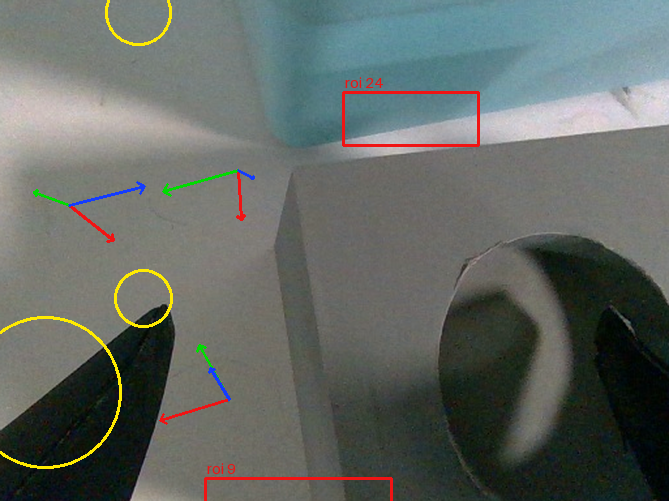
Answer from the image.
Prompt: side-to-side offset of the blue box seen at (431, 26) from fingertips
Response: Should be 1.3 cm to the right.

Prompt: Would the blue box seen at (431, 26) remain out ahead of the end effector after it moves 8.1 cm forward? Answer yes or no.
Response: no

